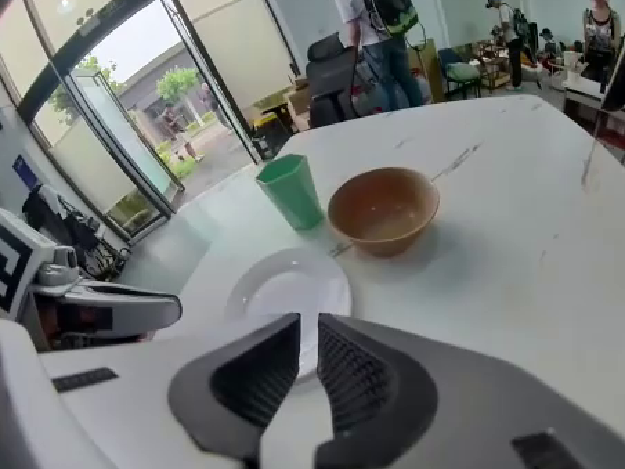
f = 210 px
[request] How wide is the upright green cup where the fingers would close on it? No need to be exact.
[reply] 6 centimetres.
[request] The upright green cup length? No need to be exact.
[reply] 11 centimetres.
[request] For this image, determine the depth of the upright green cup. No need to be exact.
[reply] 25 centimetres.
